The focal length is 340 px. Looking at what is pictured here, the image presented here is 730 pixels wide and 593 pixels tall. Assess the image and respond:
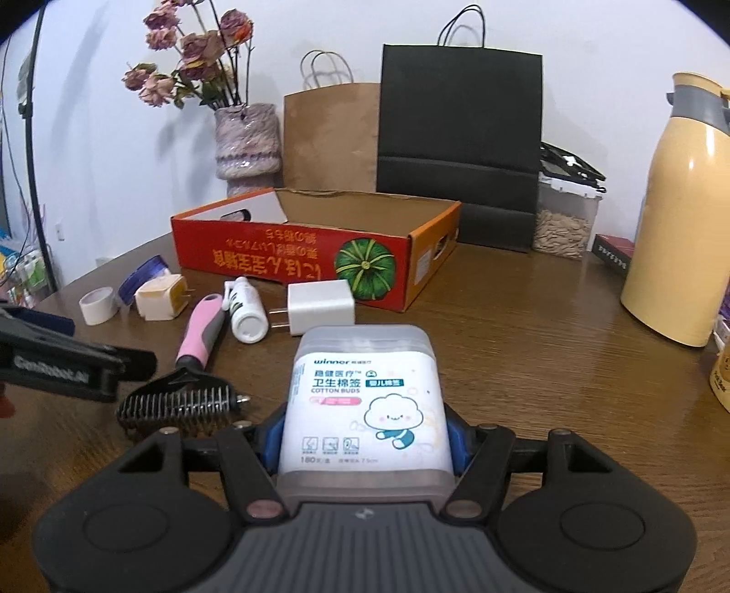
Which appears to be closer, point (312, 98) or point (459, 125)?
point (459, 125)

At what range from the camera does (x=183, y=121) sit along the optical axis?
644 millimetres

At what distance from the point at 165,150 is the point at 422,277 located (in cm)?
82.3

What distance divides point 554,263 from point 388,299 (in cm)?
30.2

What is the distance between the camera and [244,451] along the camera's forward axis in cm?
7.9

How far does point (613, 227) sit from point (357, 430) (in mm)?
650

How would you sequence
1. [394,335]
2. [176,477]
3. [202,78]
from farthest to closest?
[202,78]
[394,335]
[176,477]

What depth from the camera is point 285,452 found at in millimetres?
98

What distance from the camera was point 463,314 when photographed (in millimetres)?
296

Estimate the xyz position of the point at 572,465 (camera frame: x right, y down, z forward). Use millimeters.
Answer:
(56, 37, 75)

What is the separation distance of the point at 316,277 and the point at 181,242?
210 mm

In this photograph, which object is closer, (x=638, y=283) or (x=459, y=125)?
(x=638, y=283)

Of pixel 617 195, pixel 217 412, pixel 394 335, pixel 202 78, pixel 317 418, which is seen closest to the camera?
pixel 317 418

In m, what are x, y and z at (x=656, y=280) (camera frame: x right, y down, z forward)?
(0.310, -0.053, 0.261)

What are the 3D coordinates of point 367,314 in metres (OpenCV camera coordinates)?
(0.001, -0.013, 0.292)

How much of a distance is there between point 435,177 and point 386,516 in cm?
49.7

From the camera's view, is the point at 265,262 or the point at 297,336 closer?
the point at 297,336

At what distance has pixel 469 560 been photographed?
1.66 inches

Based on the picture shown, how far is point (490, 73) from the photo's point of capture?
0.360m

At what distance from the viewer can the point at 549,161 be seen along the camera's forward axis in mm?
409

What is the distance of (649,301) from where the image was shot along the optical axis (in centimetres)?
27.3

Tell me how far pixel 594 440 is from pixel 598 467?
0.439 feet

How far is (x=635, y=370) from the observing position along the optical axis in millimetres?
221
